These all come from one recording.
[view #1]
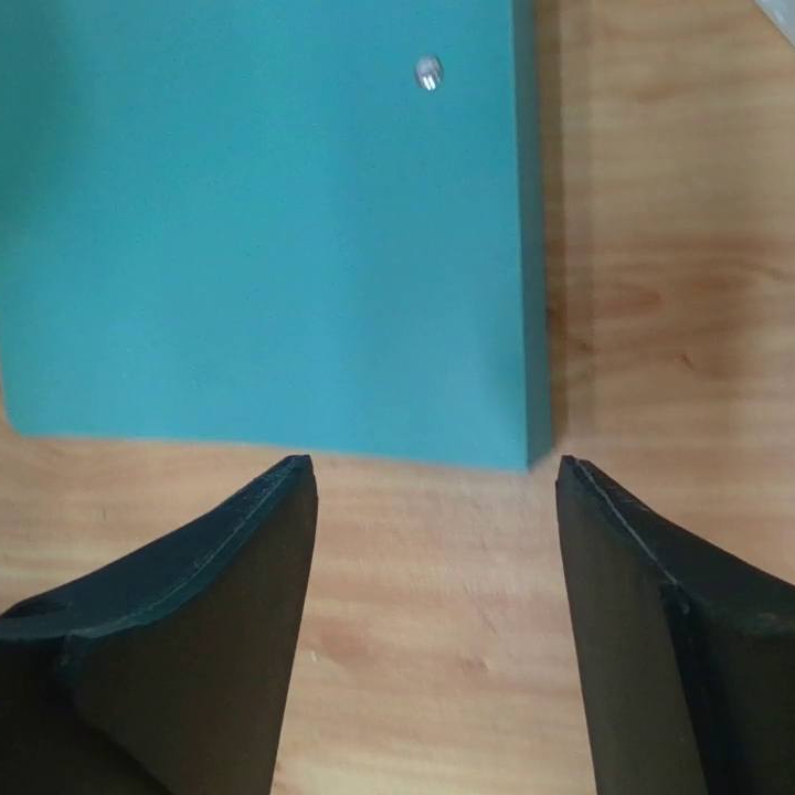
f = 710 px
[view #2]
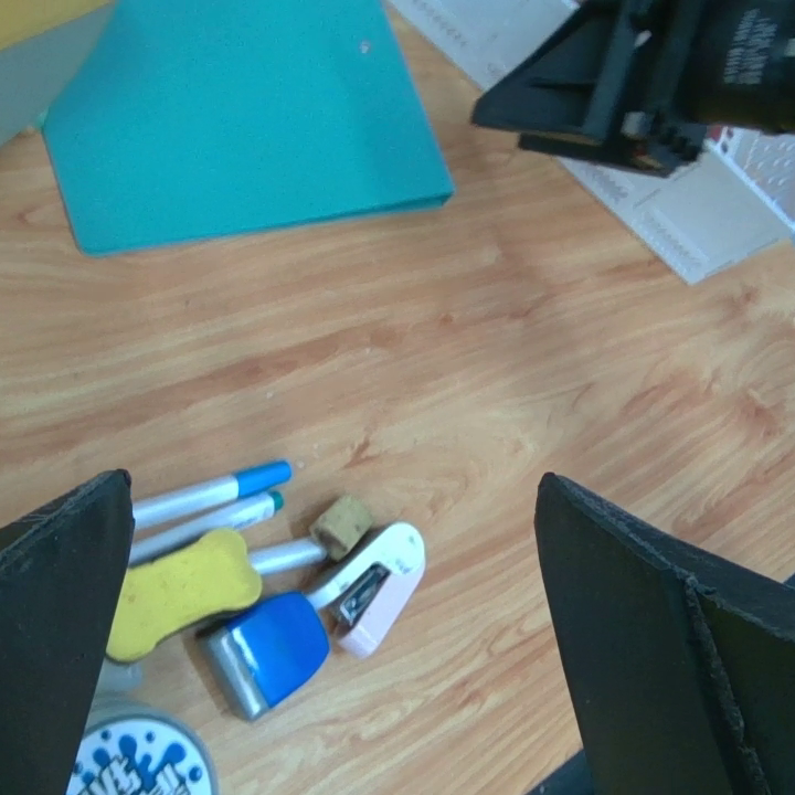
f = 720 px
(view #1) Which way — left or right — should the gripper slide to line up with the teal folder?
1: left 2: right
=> 1
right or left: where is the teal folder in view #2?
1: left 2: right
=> 1
